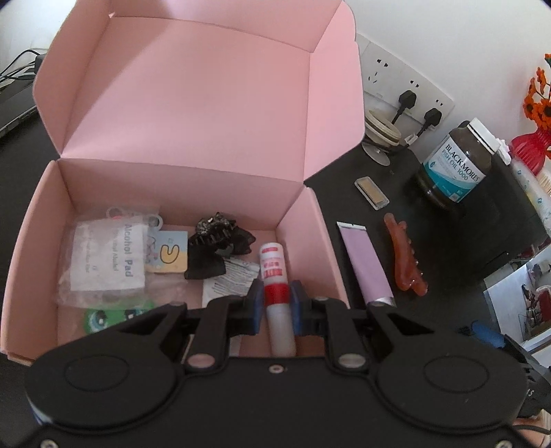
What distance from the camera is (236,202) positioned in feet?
0.578

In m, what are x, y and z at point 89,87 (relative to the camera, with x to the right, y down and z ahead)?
(-0.119, -0.087, 0.113)

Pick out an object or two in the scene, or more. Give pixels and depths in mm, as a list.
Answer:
- black hair clip (217, 234): 168 mm
- yellow-and-blue card (169, 255): 155 mm
- alcohol pad packet (103, 262): 128 mm
- open pink box (193, 114): 143 mm
- red-and-white tube (276, 276): 148 mm

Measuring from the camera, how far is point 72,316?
10.9 centimetres

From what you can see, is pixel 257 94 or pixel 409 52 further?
pixel 409 52

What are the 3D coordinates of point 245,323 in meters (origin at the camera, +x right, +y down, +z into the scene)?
(-0.012, 0.038, 0.093)

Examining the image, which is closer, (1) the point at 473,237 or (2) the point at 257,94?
(2) the point at 257,94

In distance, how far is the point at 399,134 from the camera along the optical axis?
0.419m

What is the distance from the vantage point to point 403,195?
357 mm

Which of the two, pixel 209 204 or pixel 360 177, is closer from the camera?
pixel 209 204

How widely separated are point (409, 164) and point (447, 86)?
201 millimetres

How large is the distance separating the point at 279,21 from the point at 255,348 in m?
0.232

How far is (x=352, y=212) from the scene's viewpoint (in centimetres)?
27.9

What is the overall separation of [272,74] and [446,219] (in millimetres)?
391

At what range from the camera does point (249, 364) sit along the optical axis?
0.192 feet

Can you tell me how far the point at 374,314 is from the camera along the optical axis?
0.275ft

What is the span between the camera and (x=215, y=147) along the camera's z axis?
5.88 inches

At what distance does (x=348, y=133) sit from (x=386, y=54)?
1.141 feet
